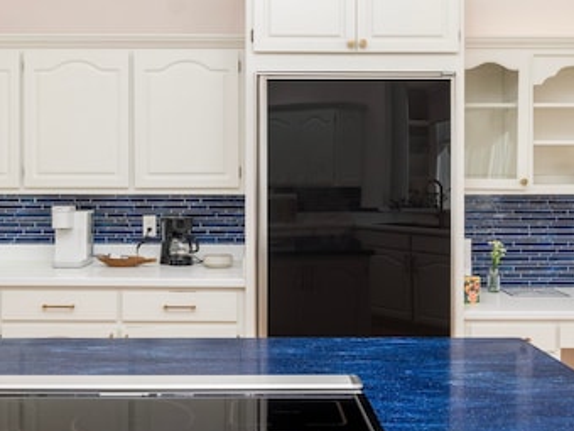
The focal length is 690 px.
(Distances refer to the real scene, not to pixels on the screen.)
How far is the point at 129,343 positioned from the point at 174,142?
1670 mm

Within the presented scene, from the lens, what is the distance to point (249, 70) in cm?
290

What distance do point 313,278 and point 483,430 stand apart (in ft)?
5.52

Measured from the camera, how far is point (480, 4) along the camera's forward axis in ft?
12.0

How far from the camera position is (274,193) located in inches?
112

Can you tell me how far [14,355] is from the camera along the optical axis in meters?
1.66

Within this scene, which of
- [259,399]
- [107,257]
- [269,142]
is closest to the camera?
[259,399]

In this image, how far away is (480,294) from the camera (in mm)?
3405

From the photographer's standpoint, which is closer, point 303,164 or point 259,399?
point 259,399

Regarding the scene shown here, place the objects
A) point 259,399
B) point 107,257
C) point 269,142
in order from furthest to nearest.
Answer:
point 107,257 > point 269,142 > point 259,399

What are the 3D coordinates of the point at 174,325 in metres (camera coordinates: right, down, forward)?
(-0.50, 0.48, 3.05)

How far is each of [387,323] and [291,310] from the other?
0.40 meters

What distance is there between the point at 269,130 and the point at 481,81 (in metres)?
1.17

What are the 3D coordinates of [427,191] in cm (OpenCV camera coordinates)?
(58, -10, 286)

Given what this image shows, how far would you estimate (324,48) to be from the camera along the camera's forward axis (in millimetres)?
2905

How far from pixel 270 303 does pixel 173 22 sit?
166 centimetres

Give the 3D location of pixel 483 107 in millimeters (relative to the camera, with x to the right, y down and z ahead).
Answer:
(944, -521, 3329)

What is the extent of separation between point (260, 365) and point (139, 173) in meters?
1.91

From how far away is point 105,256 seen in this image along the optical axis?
11.3 ft

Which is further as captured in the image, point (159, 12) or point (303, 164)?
point (159, 12)

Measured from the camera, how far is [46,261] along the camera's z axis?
3.61 m

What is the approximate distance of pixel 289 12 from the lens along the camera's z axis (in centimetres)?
291
